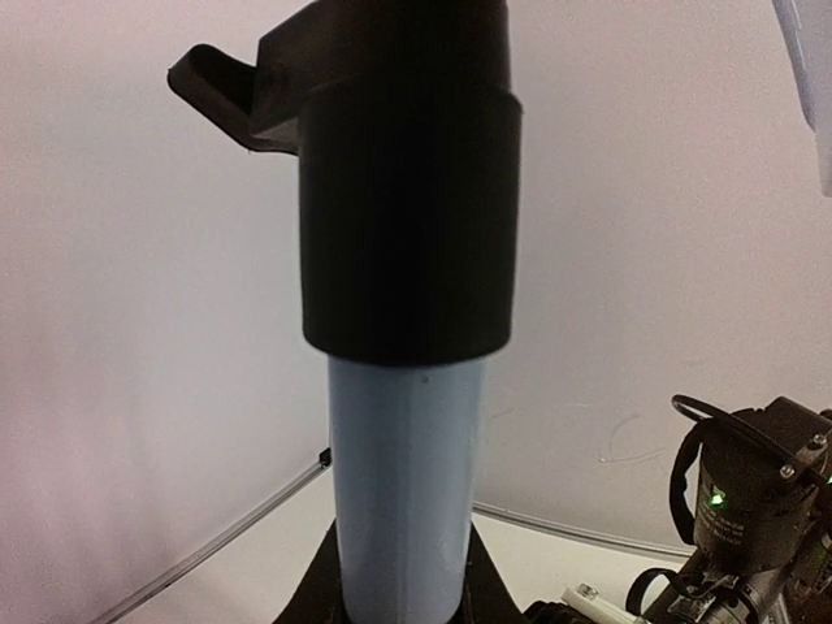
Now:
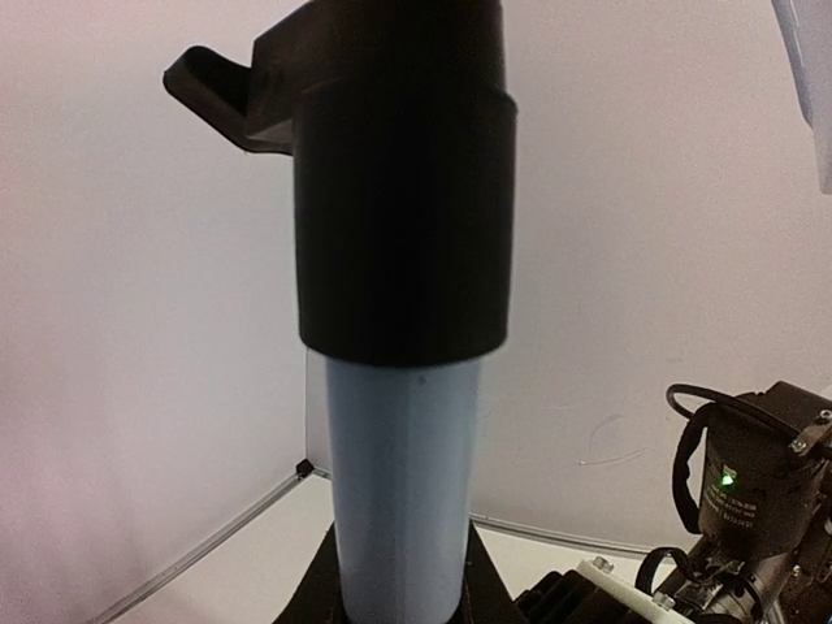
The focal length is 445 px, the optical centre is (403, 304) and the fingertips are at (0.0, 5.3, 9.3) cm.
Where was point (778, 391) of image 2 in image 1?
[777, 408]
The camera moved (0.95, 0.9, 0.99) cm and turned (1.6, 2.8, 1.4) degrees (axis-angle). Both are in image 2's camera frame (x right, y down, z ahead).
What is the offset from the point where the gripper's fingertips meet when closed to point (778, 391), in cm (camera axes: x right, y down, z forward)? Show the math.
In image 1: (777, 408)
Lens distortion: too large to triangulate
Depth by eye ≈ 14.3 cm
Right of the camera ≈ 16.4 cm
Down from the camera ≈ 3.8 cm
Offset = (right, down, depth) − fingertips = (16.4, 3.8, 14.3) − (0.0, 5.3, 9.3) = (16.4, -1.5, 5.0) cm
Is that point where the fingertips would close? no
